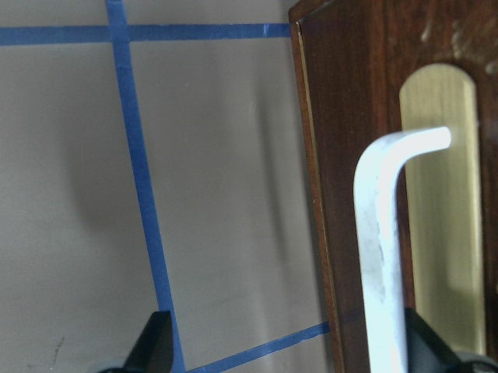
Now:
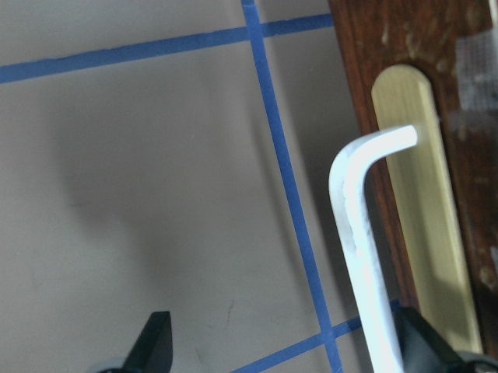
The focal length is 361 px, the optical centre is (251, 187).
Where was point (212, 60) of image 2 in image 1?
[60, 59]
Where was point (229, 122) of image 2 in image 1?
[75, 133]
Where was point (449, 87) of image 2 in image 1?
moved
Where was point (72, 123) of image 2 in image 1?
out of view
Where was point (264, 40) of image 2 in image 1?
[132, 44]
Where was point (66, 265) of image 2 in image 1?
out of view
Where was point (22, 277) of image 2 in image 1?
out of view
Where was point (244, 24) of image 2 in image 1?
[107, 23]
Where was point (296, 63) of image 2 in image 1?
[169, 75]
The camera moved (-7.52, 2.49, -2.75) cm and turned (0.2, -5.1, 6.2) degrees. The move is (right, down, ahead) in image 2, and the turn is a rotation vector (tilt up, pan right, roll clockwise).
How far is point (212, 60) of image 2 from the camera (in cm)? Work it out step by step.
In image 1: (60, 59)
Lens distortion: small
Without the rotation = (60, 59) rotated by (-0.2, 5.1, -6.2) degrees = (88, 85)
Shift in x = 88 - 212 = -124 px
Pixels from centre = 88 - 251 = -163 px
Depth = (focal length * move right - pixels from centre * move ahead) / shift = (361 * (-7.52) - (-163) * (-2.75)) / (-124) = (-2714.72 - 448.25) / (-124) = -3162.97 / (-124) = 25.5 cm
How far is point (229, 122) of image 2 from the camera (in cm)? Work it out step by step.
In image 1: (75, 133)
Lens distortion: small
Without the rotation = (75, 133) rotated by (-0.2, 5.1, -6.2) degrees = (109, 153)
Shift in x = 109 - 229 = -120 px
Pixels from centre = 109 - 251 = -142 px
Depth = (focal length * move right - pixels from centre * move ahead) / shift = (361 * (-7.52) - (-142) * (-2.75)) / (-120) = (-2714.72 - 390.5) / (-120) = -3105.22 / (-120) = 25.9 cm
